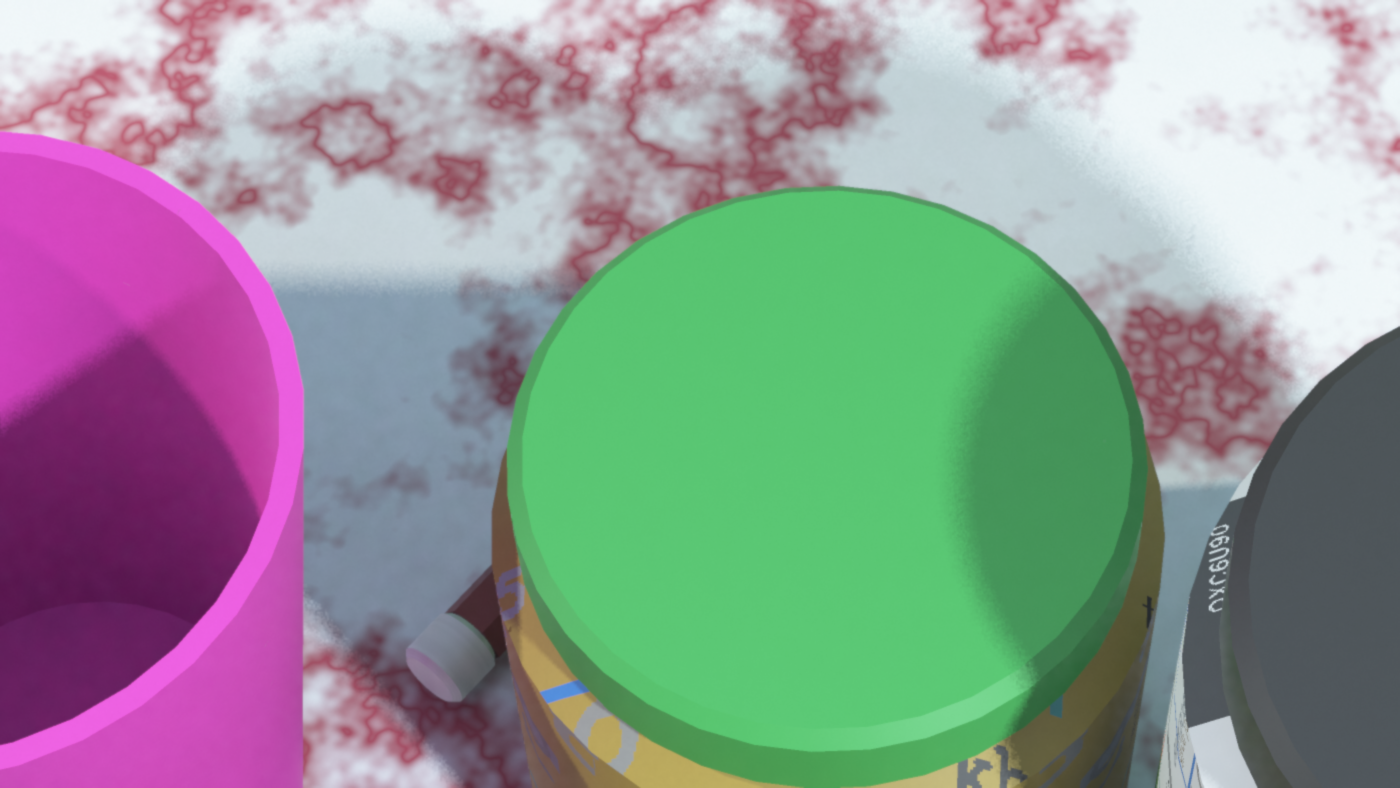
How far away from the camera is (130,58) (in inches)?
24.04

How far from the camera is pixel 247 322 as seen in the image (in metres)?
0.470

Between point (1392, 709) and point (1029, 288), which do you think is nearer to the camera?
point (1392, 709)

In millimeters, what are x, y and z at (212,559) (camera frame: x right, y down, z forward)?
(-69, 23, 536)

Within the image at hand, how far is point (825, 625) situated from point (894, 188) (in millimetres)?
157

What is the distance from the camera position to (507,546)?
47.6 cm

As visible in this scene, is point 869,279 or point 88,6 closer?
point 869,279

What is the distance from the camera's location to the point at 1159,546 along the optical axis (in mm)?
475

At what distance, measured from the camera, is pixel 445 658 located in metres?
0.545

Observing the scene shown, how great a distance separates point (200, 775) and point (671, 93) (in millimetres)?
171

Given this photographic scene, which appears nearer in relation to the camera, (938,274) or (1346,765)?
(1346,765)

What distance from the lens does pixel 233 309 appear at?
473mm

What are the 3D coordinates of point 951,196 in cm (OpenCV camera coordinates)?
(3.9, -3.1, 59.3)

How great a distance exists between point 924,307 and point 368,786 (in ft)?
0.417

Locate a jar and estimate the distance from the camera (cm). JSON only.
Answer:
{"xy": [828, 512], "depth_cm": 45.7}

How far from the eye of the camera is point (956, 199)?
0.592m

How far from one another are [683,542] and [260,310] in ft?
0.195

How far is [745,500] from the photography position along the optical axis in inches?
18.04
